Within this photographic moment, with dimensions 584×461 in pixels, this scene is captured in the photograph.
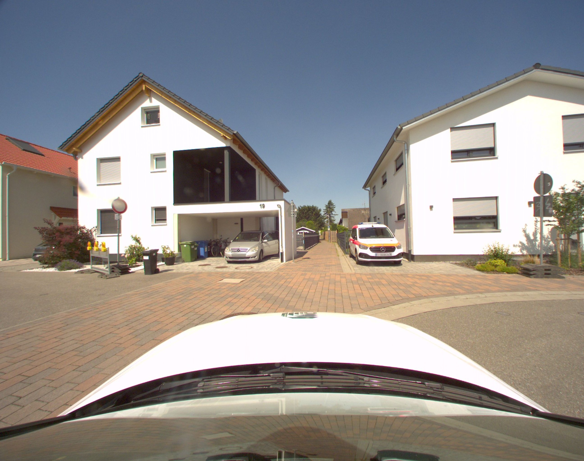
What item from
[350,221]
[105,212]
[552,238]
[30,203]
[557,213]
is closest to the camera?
[557,213]

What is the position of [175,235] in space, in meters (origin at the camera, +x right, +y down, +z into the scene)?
(-6.38, 0.32, 11.53)

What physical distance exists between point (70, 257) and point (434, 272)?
1652 cm

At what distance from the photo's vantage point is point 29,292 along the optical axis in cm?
614

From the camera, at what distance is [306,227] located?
121 ft

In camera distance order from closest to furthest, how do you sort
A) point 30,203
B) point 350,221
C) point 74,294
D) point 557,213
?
point 74,294 < point 557,213 < point 30,203 < point 350,221

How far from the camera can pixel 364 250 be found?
875 cm

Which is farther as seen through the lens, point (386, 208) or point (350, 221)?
point (350, 221)

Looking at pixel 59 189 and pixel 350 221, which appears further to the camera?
pixel 350 221

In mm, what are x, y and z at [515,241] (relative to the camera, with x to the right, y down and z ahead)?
(8894, 502, 8860)

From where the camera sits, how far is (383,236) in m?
9.48

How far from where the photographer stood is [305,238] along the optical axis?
18613 millimetres

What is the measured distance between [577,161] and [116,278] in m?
17.9

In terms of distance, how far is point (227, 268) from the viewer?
896 cm

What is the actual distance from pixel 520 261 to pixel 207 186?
16.4m

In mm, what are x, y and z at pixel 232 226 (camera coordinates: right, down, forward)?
(-4547, -164, 15645)

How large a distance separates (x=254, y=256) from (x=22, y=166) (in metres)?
16.3

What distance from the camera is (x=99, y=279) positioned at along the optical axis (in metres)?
7.62

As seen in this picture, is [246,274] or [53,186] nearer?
[246,274]

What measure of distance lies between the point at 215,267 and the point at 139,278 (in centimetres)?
260

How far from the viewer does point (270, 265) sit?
951 centimetres

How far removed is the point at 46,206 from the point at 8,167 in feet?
9.29

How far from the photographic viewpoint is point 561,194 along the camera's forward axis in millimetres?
7187
